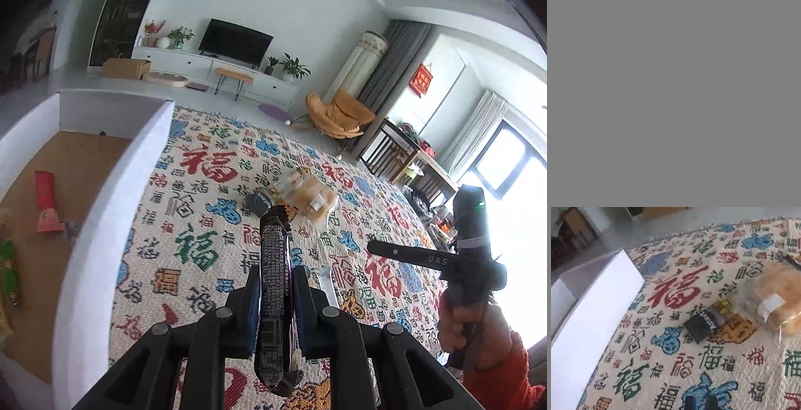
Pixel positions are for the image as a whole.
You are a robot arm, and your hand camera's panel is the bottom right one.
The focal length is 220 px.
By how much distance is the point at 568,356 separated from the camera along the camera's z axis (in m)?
0.332

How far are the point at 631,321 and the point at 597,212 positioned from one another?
4.224 m

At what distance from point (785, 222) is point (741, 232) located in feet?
0.364

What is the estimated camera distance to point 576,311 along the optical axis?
0.350 meters

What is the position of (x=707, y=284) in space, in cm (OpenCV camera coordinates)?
(5.7, -4.5, 39.3)

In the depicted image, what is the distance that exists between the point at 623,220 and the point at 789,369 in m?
4.150

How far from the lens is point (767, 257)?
0.377 metres

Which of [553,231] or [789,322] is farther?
[553,231]

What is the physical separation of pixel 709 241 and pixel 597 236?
13.393ft

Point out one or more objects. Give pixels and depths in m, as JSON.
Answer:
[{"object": "dark packet", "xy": [704, 324], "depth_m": 0.308}, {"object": "white box", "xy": [587, 332], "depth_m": 0.366}, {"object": "bread bag", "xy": [789, 301], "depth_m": 0.225}]

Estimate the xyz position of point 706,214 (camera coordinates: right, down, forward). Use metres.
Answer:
(0.303, -1.040, 2.180)

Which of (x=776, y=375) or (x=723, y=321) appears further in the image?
(x=723, y=321)

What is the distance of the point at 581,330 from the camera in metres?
0.356

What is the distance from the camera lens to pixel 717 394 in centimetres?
23.7

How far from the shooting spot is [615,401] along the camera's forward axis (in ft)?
0.982

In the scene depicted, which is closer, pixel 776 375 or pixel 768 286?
pixel 776 375

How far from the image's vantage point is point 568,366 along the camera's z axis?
331 mm

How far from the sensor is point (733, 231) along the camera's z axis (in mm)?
508
